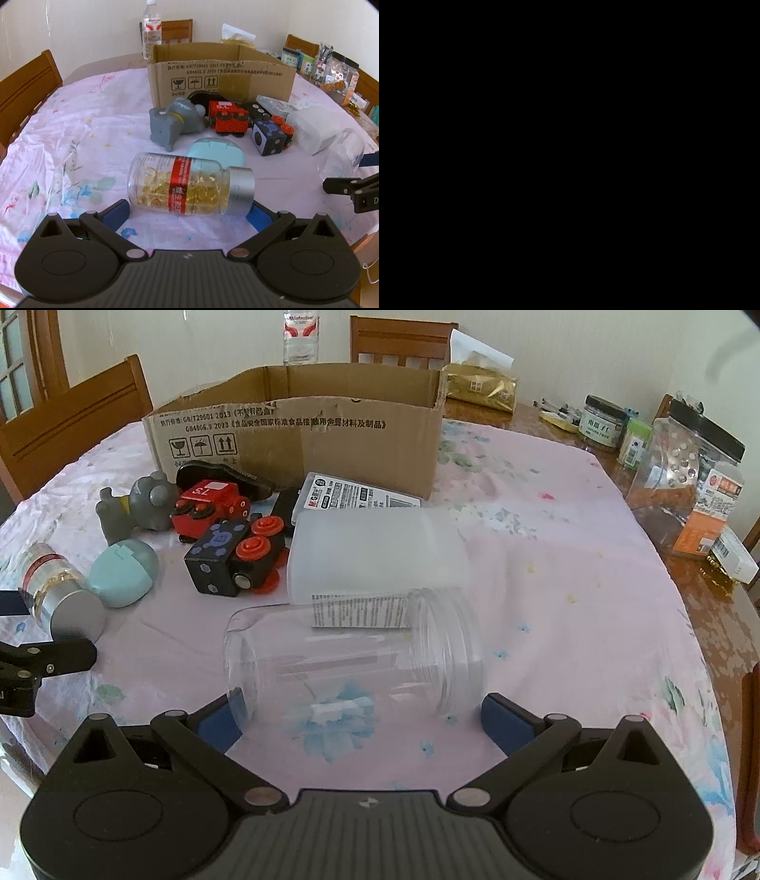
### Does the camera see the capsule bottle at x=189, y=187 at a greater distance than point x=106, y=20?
nope

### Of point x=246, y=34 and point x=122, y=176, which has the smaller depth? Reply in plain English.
That's point x=122, y=176.

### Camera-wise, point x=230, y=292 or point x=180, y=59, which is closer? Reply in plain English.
Point x=230, y=292 is nearer the lens.

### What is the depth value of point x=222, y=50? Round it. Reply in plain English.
Somewhere near 43 centimetres.

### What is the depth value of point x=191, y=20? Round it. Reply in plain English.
103 centimetres, roughly.

